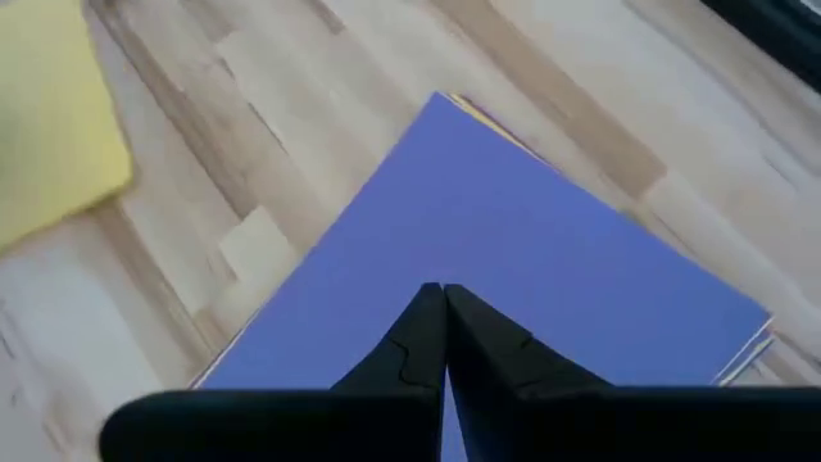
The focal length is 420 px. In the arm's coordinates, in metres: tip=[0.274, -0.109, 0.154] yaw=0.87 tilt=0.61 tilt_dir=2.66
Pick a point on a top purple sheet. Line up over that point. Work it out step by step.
Top purple sheet: at (466, 216)
Going straight down, the gripper lands at: (467, 321)
Offset right in the picture ~ 0.002 m
Offset up in the picture ~ 0.068 m
Picture right, in the arm's axes = (cos(yaw), sin(yaw)) = (cos(0.87), sin(0.87)) = (0.645, 0.764)
Picture up, in the arm's axes = (-sin(yaw), cos(yaw)) = (-0.764, 0.645)
Move = offset right * picture right + offset up * picture up = 0.002 * (0.645, 0.764) + 0.068 * (-0.764, 0.645) = (-0.051, 0.045) m
New position = tip + move = (0.274, -0.109) + (-0.051, 0.045) = (0.223, -0.064) m
Distance to move = sqrt((-0.051)**2 + 0.045**2) = 0.068 m
Already lined up (within 0.02 m)? 0.068 >= 0.02, so no
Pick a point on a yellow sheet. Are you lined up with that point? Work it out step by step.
Yellow sheet: at (64, 153)
Going straight down, the gripper lands at: (467, 321)
Offset right in the picture ~ -0.316 m
Offset up in the picture ~ 0.133 m
Picture right, in the arm's axes = (cos(yaw), sin(yaw)) = (cos(0.87), sin(0.87)) = (0.645, 0.764)
Picture up, in the arm's axes = (-sin(yaw), cos(yaw)) = (-0.764, 0.645)
Move = offset right * picture right + offset up * picture up = -0.316 * (0.645, 0.764) + 0.133 * (-0.764, 0.645) = (-0.305, -0.156) m
New position = tip + move = (0.274, -0.109) + (-0.305, -0.156) = (-0.031, -0.265) m
Distance to move = sqrt((-0.305)**2 + (-0.156)**2) = 0.343 m
Lined up (within 0.02 m)? 0.343 >= 0.02, so no
